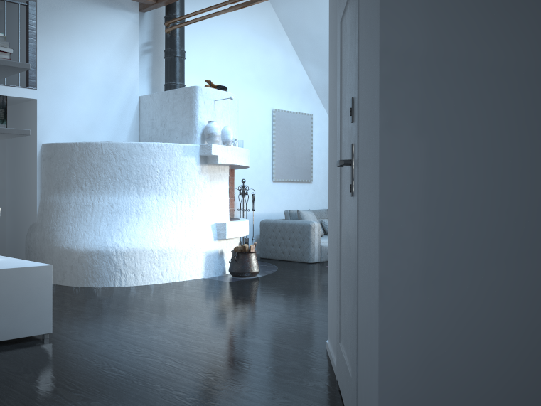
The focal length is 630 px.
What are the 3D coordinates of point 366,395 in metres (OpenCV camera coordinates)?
(0.33, 0.66, 2.16)

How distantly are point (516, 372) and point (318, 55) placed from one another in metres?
9.41

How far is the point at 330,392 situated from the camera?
3169 mm

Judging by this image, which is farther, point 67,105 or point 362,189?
point 67,105

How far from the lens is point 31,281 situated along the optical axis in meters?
4.22

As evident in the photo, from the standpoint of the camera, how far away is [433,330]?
5.73 feet

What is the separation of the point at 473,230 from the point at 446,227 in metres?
0.08

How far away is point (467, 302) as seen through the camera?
5.49 feet

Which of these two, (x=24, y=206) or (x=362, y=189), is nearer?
(x=362, y=189)

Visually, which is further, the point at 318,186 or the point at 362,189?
the point at 318,186

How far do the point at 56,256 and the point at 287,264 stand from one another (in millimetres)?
3332

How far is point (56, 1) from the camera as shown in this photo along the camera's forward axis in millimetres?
7524

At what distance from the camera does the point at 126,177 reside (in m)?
7.16

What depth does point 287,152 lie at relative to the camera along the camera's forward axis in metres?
10.6

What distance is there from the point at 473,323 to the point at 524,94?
60 cm

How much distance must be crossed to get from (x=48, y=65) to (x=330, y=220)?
197 inches

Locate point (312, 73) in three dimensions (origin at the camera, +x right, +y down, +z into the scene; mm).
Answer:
(724, -2237, 10897)

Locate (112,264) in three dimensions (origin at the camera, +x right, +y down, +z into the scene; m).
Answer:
(-1.69, 0.66, 6.74)

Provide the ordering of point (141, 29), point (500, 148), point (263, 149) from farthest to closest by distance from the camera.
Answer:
point (263, 149)
point (141, 29)
point (500, 148)

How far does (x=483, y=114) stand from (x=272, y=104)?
8.88 m

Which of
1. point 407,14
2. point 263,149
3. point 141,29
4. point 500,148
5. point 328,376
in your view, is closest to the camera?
point 500,148

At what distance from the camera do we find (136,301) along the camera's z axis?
582 cm

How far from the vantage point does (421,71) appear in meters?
1.77
